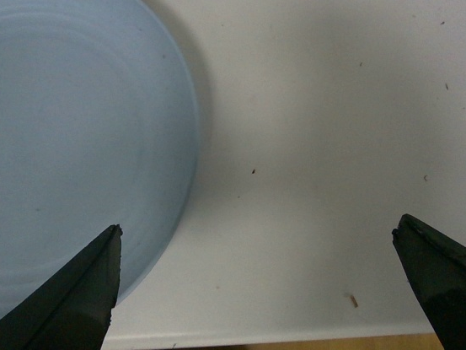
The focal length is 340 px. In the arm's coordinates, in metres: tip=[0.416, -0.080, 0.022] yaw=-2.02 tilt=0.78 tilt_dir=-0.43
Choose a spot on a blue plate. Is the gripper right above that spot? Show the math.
Blue plate: pixel (74, 126)
Spot straight below the gripper: (232, 233)
Error right in the image ≈ -0.099 m
Error up in the image ≈ 0.063 m
Image right, in the arm's axes = (cos(yaw), sin(yaw)) = (cos(-2.02), sin(-2.02)) = (-0.434, -0.901)
Image up, in the arm's axes = (-sin(yaw), cos(yaw)) = (0.901, -0.434)
Move = error right × image right + error up × image up = -0.099 × (-0.434, -0.901) + 0.063 × (0.901, -0.434) = (0.100, 0.062) m
Target = tip + move = (0.416, -0.080) + (0.100, 0.062) = (0.516, -0.018) m
Length of the move = √(0.100² + 0.062²) = 0.118 m
Lined up (within 0.02 m)? 0.118 ≥ 0.02, so no
